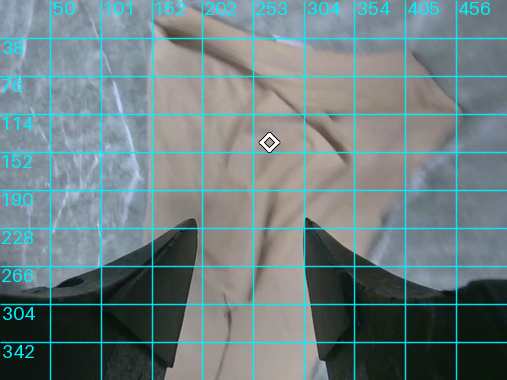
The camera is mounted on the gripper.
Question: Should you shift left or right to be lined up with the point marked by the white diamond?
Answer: right

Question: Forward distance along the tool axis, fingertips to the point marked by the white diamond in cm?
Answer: 12.0 cm

